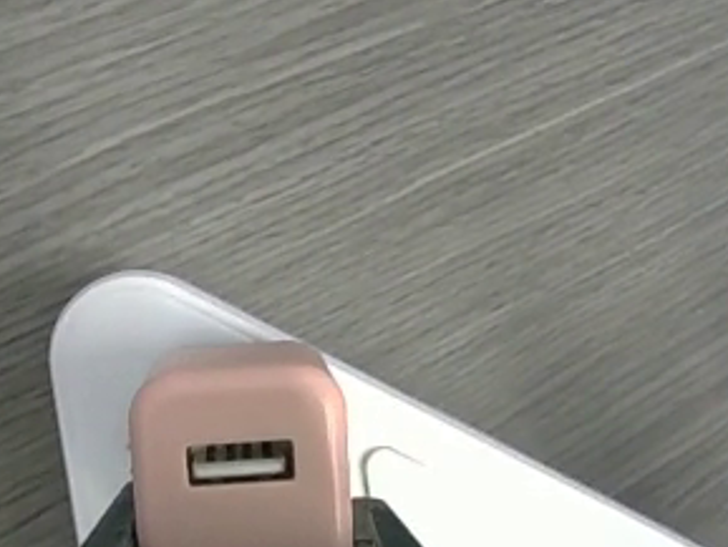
Can you see whether pixel <661, 333> or pixel <197, 213> is farther from the camera?
=> Pixel <661, 333>
Can you see whether pixel <142, 389> or pixel <139, 255> is farther from the camera?
=> Pixel <139, 255>
Can you see whether pixel <172, 220> or pixel <560, 449> is farther from the camera?
=> Pixel <560, 449>
Give the depth of pixel <497, 303> relative to the camera.
=> 23.5 centimeters
Not the pixel distance, the real one: how far is pixel <497, 303> from pixel <197, 213>?
=> 7.6 centimeters
Determine the distance from pixel <139, 255> to pixel <142, 389>.
=> 8.2 centimeters
how far away is pixel <560, 449> from pixel <661, 333>
=> 4.4 centimeters
